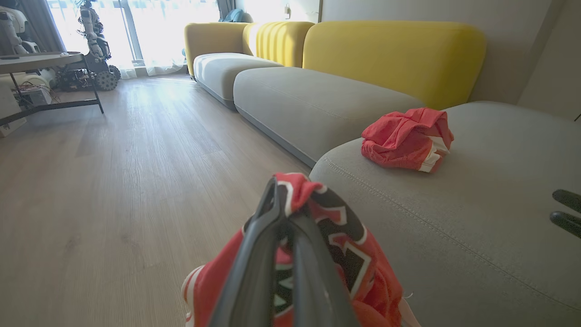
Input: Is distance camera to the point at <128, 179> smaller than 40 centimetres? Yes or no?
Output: No
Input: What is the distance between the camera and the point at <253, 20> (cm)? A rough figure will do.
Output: 310 centimetres
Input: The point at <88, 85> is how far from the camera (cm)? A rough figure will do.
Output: 254 centimetres
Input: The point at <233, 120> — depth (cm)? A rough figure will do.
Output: 176 centimetres
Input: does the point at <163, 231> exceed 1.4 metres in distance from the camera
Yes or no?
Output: No
